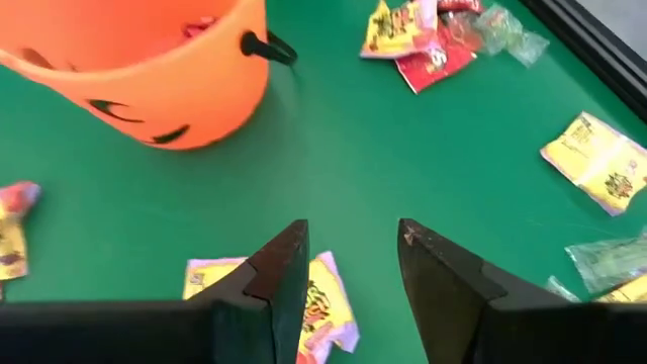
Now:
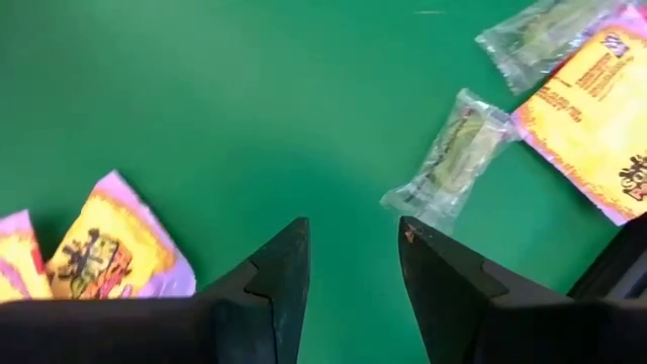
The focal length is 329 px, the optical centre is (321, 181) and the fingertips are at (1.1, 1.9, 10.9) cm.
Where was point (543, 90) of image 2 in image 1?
[609, 296]
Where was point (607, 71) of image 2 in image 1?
out of view
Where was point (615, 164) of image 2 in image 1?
out of view
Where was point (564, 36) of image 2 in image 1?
[626, 267]
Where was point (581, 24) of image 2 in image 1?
[639, 263]
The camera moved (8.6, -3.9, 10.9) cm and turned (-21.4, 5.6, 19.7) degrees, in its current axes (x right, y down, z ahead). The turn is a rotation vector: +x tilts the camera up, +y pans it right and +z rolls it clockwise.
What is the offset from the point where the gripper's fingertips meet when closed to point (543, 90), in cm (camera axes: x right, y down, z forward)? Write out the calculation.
Same point in image 1: (609, 296)
Lens distortion: small, but the shift is too small to rely on once the turn is undone
Depth ≈ 16.8 cm
Right of the camera ≈ 11.5 cm
Down from the camera ≈ -4.7 cm
From the fingertips = (right, down, depth) - fingertips = (11.5, -4.7, 16.8) - (1.1, 1.9, 10.9) = (10.4, -6.6, 5.9) cm
Between the fingers? no
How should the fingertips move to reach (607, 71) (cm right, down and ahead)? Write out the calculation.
Same point in image 1: out of view, so can't triangulate
Depth ≈ 16.2 cm
Right of the camera ≈ 14.3 cm
Down from the camera ≈ -5.5 cm
From the fingertips = (right, down, depth) - fingertips = (14.3, -5.5, 16.2) - (1.1, 1.9, 10.9) = (13.2, -7.4, 5.3) cm
Between the fingers? no
